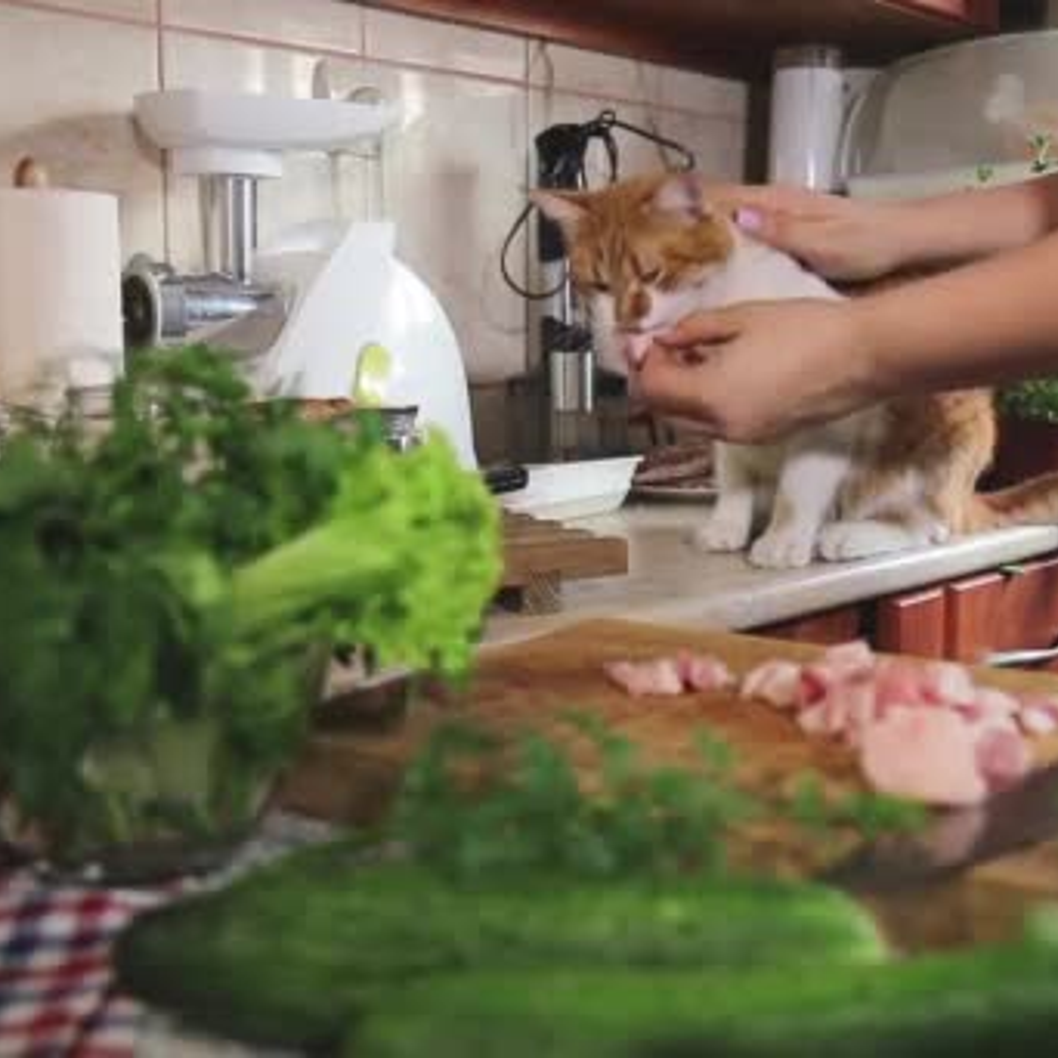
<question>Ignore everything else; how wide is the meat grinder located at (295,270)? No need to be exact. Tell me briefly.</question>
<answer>Just about 0.3 metres.</answer>
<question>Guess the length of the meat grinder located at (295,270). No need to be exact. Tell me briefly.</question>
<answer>It comes to about 0.4 metres.</answer>
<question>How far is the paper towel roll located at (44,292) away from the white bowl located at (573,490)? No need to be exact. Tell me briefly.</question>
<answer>approx 0.6 metres</answer>
